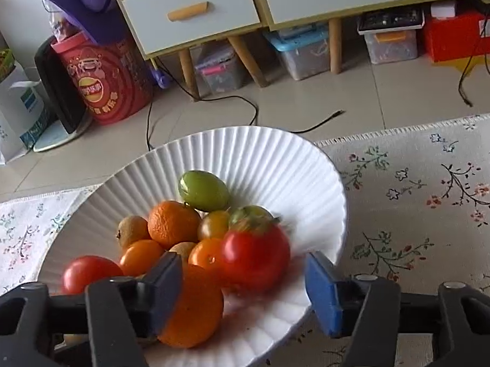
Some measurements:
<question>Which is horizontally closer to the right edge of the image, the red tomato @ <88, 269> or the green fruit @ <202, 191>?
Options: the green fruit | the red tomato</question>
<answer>the green fruit</answer>
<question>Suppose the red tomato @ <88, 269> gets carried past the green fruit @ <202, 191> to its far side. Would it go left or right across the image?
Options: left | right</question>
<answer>right</answer>
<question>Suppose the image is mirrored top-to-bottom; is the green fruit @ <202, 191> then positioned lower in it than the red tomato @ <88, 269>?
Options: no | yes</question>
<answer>yes</answer>
